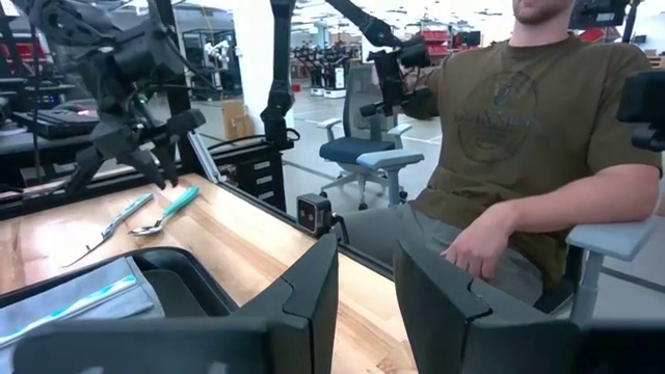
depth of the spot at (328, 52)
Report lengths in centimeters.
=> Roughly 400.3 cm.
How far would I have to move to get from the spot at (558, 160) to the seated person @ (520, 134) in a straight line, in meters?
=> Roughly 0.072 m.
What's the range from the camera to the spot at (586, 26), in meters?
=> Roughly 2.661 m.
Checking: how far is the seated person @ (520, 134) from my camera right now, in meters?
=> Roughly 0.565 m.
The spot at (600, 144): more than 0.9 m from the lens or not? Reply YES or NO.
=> NO.
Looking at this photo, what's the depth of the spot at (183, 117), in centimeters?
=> Roughly 48.3 cm.
